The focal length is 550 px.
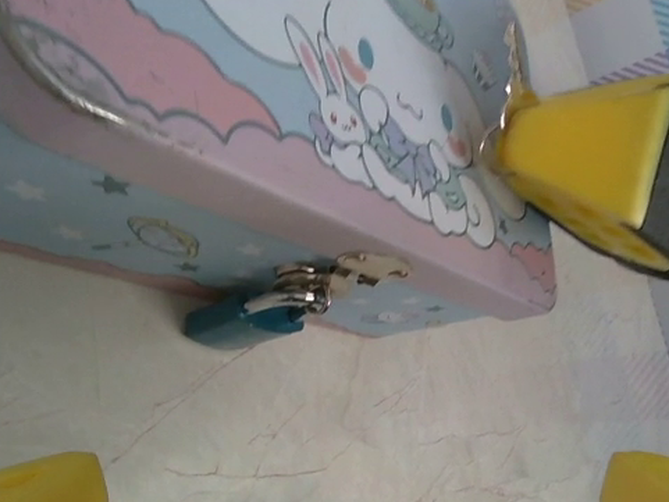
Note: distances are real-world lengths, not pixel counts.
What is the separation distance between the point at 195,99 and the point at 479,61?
4.76 inches

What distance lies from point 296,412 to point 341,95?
11.1 cm

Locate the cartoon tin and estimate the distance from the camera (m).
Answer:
(260,79), 0.100 m

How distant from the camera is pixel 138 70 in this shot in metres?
0.081

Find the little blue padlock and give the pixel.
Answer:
(239, 319)

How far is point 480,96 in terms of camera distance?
17.4 centimetres

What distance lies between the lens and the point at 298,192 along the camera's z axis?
3.94 inches

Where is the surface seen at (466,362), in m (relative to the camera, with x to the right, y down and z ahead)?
(0.067, 0.057, 0.273)

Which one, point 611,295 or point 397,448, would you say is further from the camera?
point 611,295

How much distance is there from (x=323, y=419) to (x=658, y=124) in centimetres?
13.7

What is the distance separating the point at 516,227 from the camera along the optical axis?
6.76 inches

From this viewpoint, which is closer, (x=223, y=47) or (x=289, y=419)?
(x=223, y=47)

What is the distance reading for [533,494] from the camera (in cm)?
29.1

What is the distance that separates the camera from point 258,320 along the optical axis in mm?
147

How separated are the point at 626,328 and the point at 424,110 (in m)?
0.447

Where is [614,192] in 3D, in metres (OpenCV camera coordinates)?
(0.070, -0.015, 0.135)

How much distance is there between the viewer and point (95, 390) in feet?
0.452

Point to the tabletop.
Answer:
(399, 469)

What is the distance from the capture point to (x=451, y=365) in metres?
0.262
